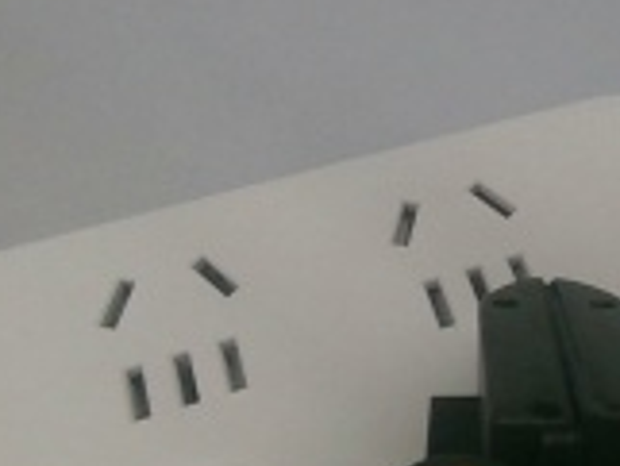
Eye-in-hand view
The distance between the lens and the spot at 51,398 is 123 mm.
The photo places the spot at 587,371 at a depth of 79 mm.
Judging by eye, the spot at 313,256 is 132 mm from the camera.
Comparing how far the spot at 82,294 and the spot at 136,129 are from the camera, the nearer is the spot at 82,294.
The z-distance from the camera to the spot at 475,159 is 139 mm.
